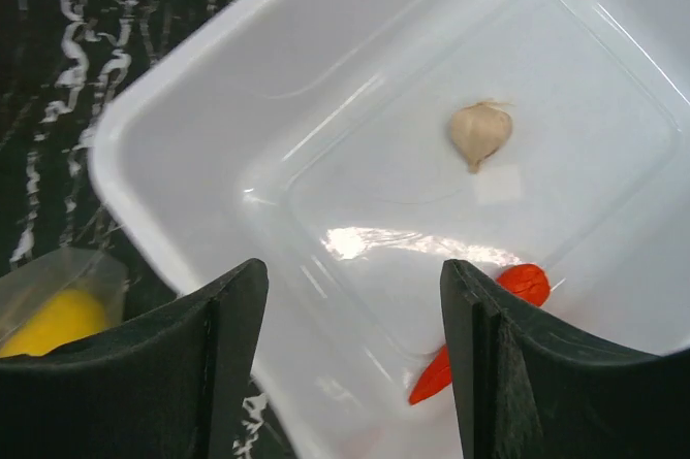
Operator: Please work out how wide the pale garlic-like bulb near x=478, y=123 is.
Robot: 0.046 m.
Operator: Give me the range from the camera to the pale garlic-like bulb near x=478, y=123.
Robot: 0.349 m.
